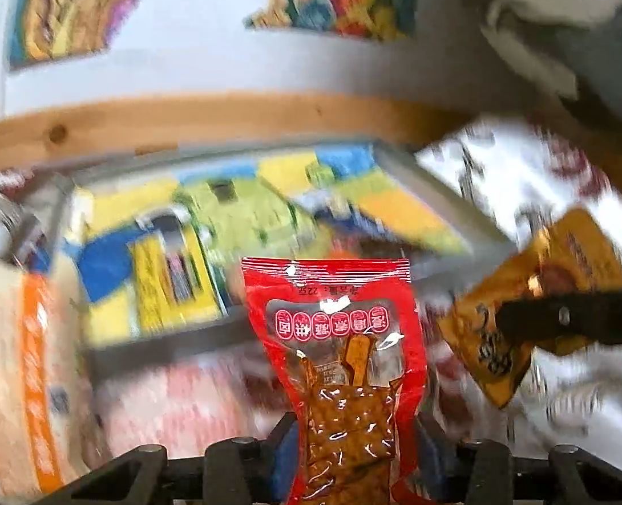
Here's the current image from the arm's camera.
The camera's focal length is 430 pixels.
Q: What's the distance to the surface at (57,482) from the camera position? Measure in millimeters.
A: Somewhere near 145 mm.
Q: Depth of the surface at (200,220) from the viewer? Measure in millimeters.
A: Close to 380 mm.
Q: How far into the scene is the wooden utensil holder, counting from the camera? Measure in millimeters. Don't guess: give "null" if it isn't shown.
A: null
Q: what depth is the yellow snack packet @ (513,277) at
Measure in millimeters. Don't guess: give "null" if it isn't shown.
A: 186 mm or so.
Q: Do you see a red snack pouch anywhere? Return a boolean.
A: true
